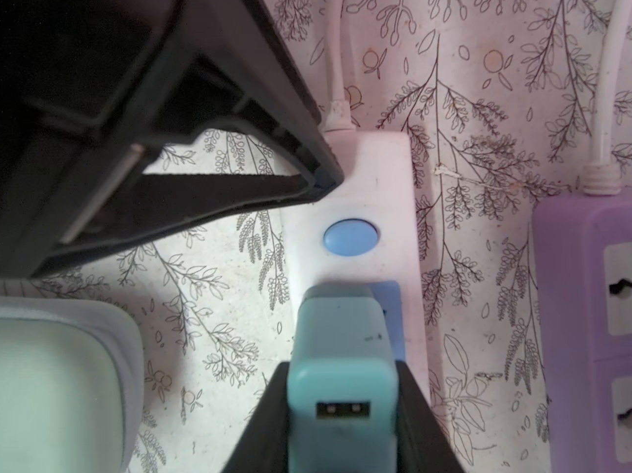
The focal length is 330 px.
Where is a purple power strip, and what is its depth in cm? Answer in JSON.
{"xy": [580, 223], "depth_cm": 12.6}
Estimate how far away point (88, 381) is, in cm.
11.5
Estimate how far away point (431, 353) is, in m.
0.157
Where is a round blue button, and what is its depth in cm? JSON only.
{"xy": [350, 236], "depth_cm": 11.9}
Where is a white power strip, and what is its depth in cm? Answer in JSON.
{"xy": [373, 197], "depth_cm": 12.1}
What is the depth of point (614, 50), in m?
0.139
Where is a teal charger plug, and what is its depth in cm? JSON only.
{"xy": [344, 371], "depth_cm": 7.7}
